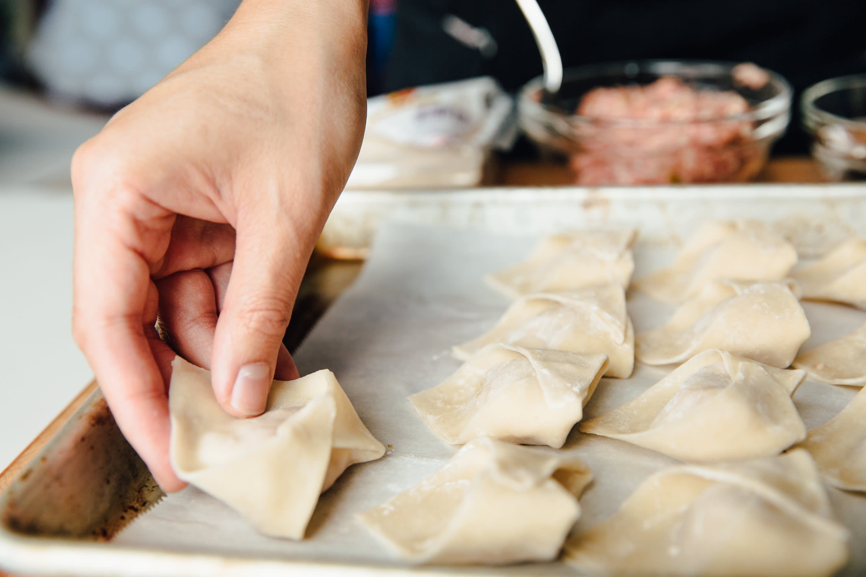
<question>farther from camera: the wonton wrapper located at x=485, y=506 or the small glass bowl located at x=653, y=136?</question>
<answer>the small glass bowl</answer>
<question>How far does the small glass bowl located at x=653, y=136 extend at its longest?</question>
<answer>~5.6 inches</answer>
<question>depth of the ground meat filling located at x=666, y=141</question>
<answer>~18.4 inches</answer>
